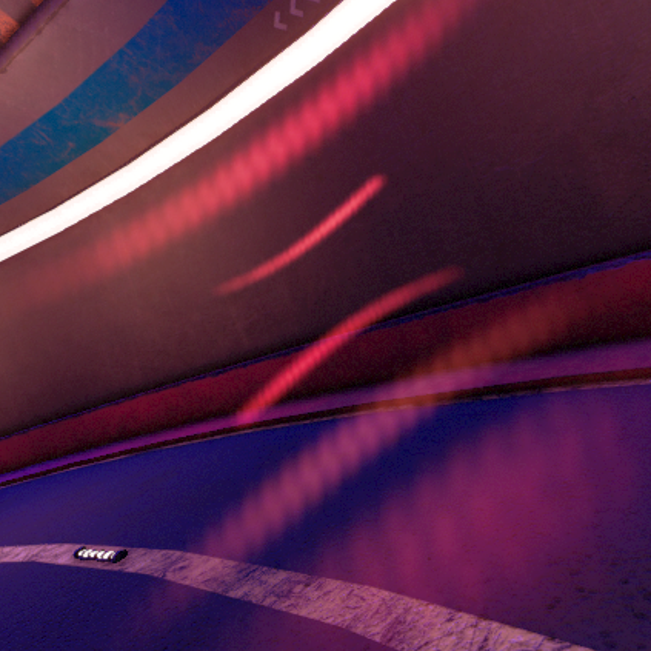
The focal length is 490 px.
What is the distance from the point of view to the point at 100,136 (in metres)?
14.8

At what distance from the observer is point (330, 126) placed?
11.5 m

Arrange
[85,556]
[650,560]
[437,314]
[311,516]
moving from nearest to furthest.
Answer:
[650,560]
[311,516]
[85,556]
[437,314]

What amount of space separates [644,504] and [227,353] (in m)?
12.3

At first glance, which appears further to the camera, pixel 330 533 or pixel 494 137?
pixel 494 137

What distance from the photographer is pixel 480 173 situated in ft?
31.4

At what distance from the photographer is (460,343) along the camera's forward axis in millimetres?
10214

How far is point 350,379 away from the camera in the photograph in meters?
12.2

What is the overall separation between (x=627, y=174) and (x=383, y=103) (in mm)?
5045

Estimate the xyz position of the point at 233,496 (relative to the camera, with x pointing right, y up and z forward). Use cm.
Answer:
(-141, -255, 770)

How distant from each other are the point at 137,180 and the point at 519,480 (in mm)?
14892

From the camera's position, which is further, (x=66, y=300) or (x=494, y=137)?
(x=66, y=300)

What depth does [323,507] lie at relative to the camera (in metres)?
6.15

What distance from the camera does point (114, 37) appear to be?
12044mm

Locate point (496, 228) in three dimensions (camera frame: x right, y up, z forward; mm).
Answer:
(3377, 1954, 9671)

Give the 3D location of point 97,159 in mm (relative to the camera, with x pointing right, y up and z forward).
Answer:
(-7306, 5355, 15261)

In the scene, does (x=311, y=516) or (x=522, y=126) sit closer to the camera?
(x=311, y=516)

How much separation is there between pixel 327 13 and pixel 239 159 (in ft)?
14.3

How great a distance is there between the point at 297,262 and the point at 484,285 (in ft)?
16.3

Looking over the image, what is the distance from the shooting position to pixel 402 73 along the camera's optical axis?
10.00 metres

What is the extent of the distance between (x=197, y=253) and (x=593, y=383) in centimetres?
1127

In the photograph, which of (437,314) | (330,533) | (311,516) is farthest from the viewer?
(437,314)

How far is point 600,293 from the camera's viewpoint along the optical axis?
27.1 feet
